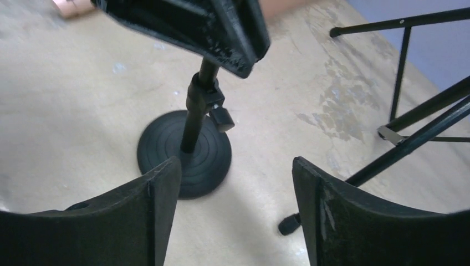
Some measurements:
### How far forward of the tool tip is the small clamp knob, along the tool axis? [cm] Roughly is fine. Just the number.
3

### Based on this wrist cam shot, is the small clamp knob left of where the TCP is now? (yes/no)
Yes

